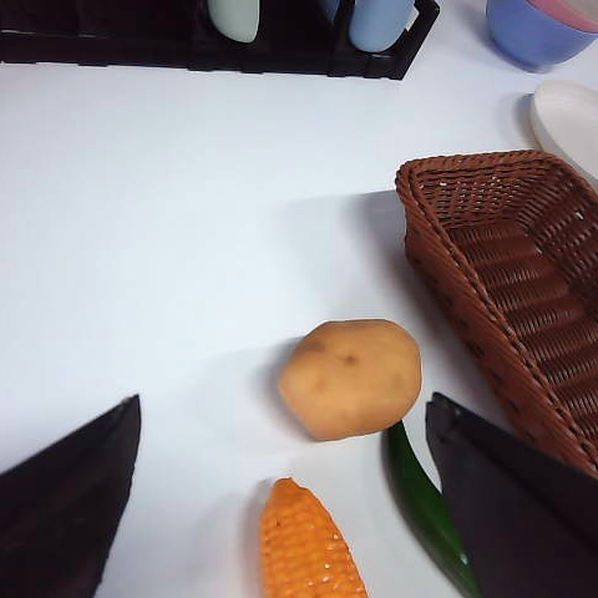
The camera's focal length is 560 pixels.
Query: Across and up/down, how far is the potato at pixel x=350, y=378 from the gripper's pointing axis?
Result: right: 3.4 centimeters, down: 6.8 centimeters
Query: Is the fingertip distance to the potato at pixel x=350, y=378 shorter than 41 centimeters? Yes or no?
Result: yes
